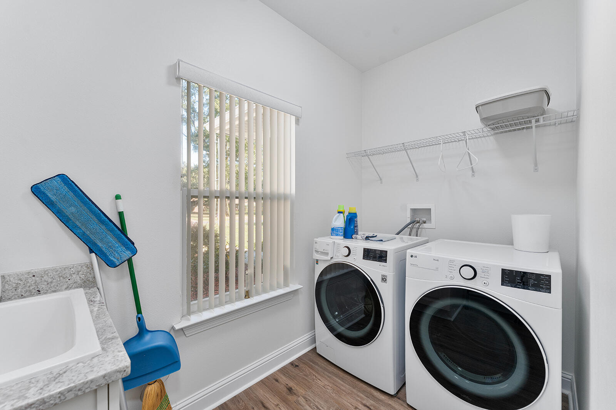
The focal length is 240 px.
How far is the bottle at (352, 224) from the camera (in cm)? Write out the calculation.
Opposite edges: (352, 206), (351, 238)
True span ≈ 28.3 cm
Span in the image = √((352 - 351)² + (238 - 206)²) = 32 px
Depth = focal length × true span / span in the image = 240 × 28.3 / 32 = 212.2 cm
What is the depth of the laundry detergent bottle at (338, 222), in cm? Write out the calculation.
Opposite edges: (339, 205), (336, 238)
True span ≈ 29.1 cm
Span in the image = √((339 - 336)² + (238 - 205)²) = 33 px
Depth = focal length × true span / span in the image = 240 × 29.1 / 33 = 211.6 cm
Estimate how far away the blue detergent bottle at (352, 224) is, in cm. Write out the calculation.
Opposite edges: (351, 206), (351, 238)
True span ≈ 28.0 cm
Span in the image = 238 - 206 = 32 px
Depth = focal length × true span / span in the image = 240 × 28.0 / 32 = 210.0 cm
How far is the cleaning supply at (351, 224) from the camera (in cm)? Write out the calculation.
Opposite edges: (352, 206), (350, 238)
True span ≈ 28.4 cm
Span in the image = √((352 - 350)² + (238 - 206)²) = 32 px
Depth = focal length × true span / span in the image = 240 × 28.4 / 32 = 213.0 cm
